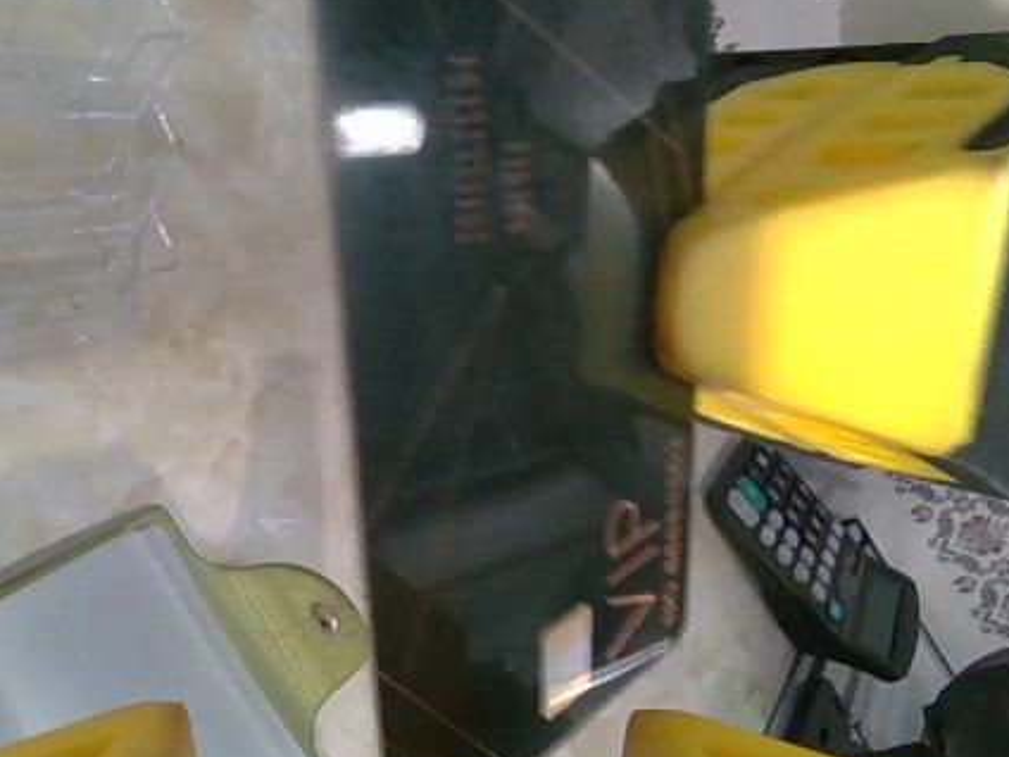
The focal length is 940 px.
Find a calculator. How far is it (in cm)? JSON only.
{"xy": [822, 548], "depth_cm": 56.0}
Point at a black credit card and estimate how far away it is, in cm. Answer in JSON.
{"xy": [512, 310], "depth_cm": 8.8}
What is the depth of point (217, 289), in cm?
33.9
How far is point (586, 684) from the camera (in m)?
0.104
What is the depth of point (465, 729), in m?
0.095
